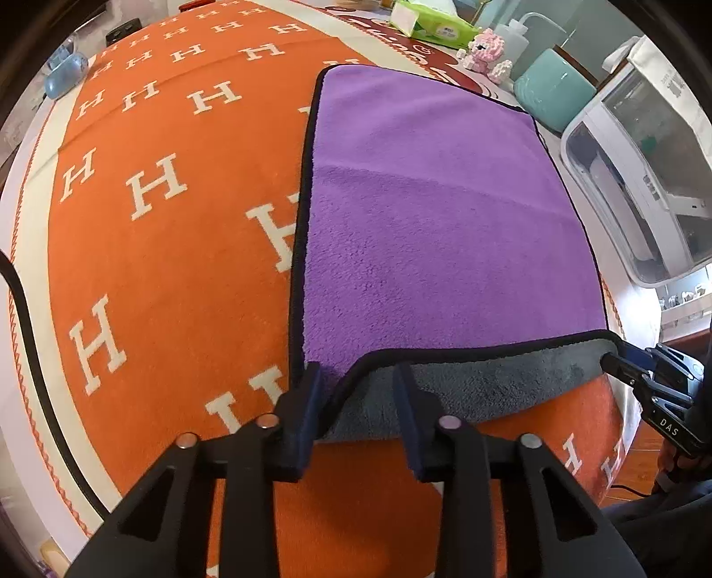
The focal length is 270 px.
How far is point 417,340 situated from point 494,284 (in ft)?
0.23

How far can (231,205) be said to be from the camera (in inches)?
5.85

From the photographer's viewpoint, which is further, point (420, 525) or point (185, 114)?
point (185, 114)

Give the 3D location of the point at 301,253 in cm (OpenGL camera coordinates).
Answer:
(-2.8, 2.6, -14.4)

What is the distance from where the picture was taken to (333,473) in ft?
0.40

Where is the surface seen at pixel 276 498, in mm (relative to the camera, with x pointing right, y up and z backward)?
(-40, -103, -111)

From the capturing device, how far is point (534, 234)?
0.19 m

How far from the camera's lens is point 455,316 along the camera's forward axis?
0.15 m

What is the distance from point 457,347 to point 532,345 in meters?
0.06

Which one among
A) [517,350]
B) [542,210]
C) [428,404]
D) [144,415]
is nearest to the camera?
[428,404]

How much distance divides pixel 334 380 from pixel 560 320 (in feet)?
0.58

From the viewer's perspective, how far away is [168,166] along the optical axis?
0.483ft

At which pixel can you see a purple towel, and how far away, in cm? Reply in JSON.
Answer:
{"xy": [436, 231], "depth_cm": 16.5}

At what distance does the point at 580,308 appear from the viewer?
0.18 metres

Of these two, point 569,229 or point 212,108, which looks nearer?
point 212,108

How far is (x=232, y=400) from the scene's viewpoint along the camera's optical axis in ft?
0.40

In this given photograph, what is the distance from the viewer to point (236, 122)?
0.17m

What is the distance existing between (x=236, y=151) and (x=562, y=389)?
293 mm

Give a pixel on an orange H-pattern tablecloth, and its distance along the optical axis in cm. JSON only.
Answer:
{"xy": [168, 249], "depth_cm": 13.4}
